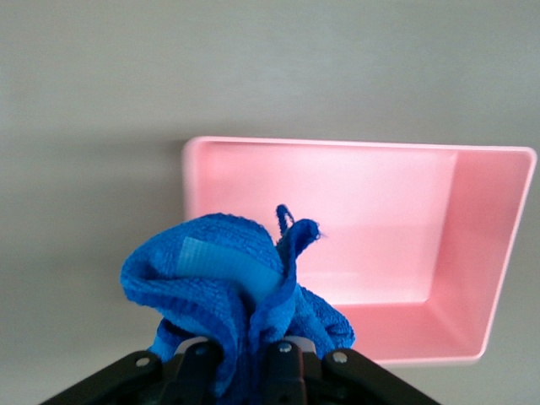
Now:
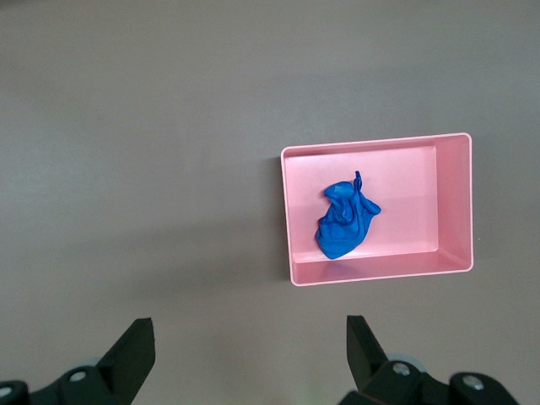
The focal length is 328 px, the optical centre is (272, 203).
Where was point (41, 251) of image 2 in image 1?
out of view
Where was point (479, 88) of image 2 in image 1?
out of view
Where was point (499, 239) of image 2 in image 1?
[511, 293]
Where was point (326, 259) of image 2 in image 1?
hidden
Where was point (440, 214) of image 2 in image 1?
[442, 256]
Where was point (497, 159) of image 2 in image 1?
out of view
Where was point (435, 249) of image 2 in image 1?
[423, 300]
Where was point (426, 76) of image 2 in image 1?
[471, 31]
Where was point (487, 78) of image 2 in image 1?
out of view
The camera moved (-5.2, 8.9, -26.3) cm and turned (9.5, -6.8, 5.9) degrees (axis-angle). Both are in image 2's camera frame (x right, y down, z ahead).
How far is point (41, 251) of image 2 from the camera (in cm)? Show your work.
Same point in image 1: out of view, so can't triangulate
Depth ≈ 65.8 cm
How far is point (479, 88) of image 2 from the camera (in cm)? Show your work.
Same point in image 1: out of view, so can't triangulate
Depth ≈ 62.0 cm
